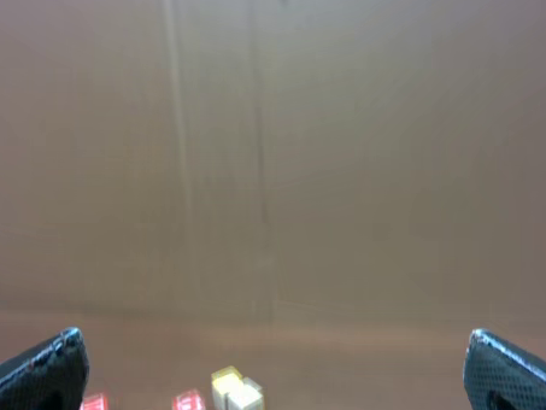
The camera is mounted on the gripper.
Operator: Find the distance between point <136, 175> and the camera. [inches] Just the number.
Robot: 27.5
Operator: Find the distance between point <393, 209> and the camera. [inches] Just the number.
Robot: 23.3
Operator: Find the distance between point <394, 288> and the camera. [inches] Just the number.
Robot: 24.0
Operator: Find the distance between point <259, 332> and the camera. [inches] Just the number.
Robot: 25.2
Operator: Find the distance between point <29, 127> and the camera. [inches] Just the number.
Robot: 29.4
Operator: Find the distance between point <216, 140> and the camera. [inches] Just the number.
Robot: 25.5
